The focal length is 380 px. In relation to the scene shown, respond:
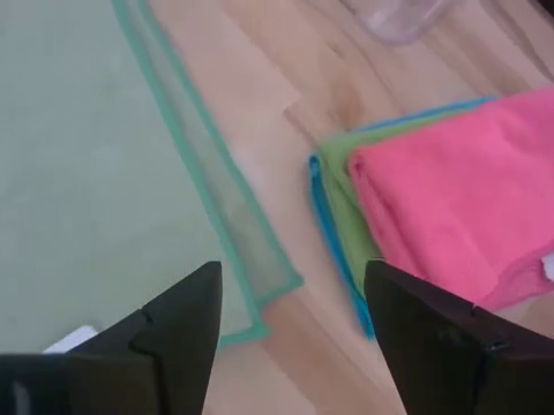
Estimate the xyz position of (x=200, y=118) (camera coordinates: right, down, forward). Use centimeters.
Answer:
(-5.0, -5.8, 24.3)

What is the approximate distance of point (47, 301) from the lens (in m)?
0.20

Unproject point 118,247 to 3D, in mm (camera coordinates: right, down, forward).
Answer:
(-94, 23, 217)

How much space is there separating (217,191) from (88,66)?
116 mm

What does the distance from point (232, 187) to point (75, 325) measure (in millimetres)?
121

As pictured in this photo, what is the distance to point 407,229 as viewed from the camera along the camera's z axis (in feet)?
0.62

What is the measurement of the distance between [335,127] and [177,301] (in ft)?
0.69

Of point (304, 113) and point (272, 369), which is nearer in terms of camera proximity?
point (272, 369)

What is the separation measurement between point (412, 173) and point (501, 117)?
0.08 m

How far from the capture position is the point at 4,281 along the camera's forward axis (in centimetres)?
20.0

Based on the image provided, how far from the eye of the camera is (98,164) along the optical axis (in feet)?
0.73

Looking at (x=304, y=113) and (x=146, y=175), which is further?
(x=304, y=113)

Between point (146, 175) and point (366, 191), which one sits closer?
point (366, 191)

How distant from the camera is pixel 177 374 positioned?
66mm

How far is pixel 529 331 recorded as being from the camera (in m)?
0.07

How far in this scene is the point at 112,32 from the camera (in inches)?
9.52

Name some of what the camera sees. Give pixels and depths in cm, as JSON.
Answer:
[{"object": "bright blue towel", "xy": [336, 249], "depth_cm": 23.9}]

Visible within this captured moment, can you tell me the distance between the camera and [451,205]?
7.76 inches
